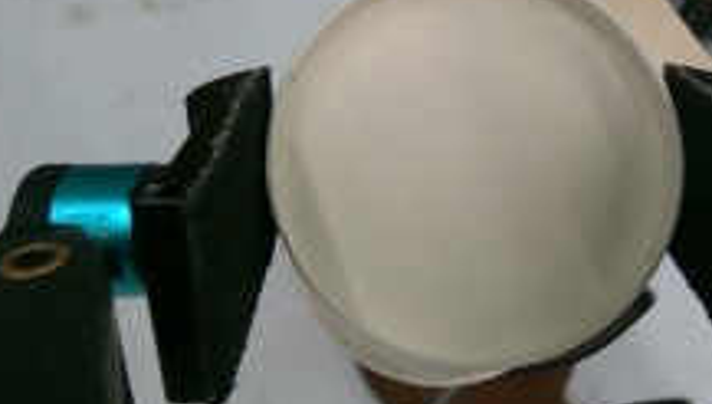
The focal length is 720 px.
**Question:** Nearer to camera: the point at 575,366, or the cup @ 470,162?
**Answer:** cup @ 470,162

